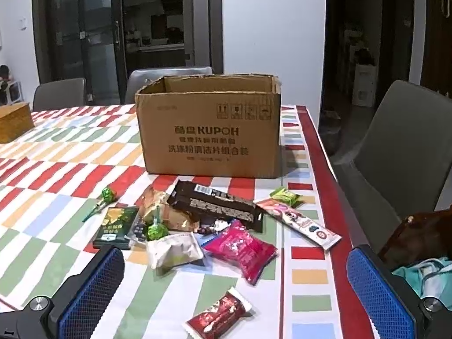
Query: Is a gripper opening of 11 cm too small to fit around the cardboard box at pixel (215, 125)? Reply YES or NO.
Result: YES
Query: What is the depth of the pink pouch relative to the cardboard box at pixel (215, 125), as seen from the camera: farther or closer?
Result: Closer
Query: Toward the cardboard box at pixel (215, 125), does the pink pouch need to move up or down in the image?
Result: Up
